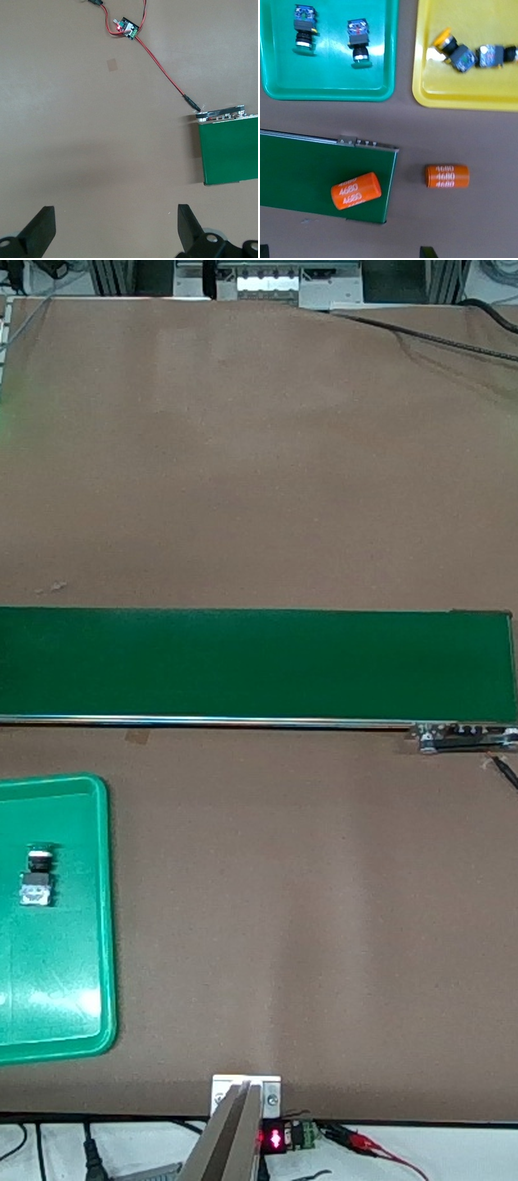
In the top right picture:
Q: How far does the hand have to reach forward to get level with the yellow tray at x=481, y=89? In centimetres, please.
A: approximately 34.1 centimetres
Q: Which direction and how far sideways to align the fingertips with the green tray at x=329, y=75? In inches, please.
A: 2.0 inches to the left
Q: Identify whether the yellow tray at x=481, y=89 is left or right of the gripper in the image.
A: right
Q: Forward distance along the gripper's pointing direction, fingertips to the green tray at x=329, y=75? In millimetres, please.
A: approximately 358 millimetres
